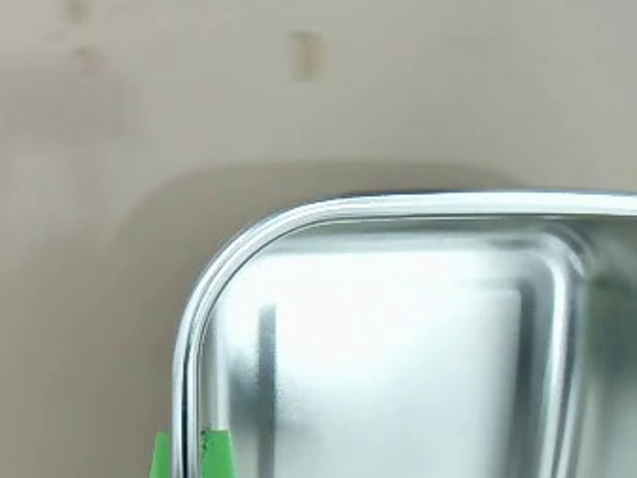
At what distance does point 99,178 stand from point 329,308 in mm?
66

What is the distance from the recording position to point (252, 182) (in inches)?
6.61

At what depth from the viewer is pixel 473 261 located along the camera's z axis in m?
0.183

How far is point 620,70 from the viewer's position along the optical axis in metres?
0.193

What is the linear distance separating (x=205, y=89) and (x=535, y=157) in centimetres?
9.3

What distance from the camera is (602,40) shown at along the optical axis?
19.0 cm

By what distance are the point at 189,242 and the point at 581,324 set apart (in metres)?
0.114

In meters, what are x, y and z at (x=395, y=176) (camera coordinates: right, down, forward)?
(0.020, -0.016, 0.177)

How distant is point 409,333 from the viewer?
181 millimetres

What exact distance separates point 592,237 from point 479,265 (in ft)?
0.114

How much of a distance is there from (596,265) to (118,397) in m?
0.136

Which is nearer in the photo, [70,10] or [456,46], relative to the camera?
[70,10]

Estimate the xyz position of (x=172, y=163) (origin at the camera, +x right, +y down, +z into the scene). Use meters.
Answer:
(-0.035, -0.019, 0.162)

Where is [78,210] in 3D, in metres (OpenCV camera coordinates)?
(-0.057, -0.007, 0.158)

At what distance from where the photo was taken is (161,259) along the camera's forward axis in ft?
0.539

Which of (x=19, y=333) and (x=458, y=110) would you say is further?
(x=458, y=110)

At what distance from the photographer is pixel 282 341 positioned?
0.173 metres

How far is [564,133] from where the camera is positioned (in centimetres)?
18.9

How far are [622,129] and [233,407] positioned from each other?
0.140 meters

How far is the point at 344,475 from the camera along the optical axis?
0.181 metres

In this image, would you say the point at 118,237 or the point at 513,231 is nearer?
the point at 118,237
